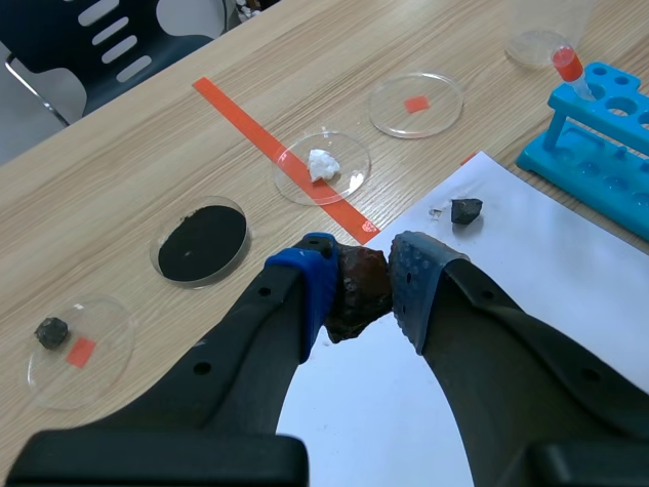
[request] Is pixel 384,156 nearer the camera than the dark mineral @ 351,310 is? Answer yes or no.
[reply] No.
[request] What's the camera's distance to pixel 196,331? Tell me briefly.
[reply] It's about 12.4 in away.
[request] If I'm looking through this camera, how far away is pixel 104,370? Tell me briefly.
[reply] 12.2 in or so.
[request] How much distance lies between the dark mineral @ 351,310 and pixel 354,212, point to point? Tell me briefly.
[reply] Just about 8.1 in.
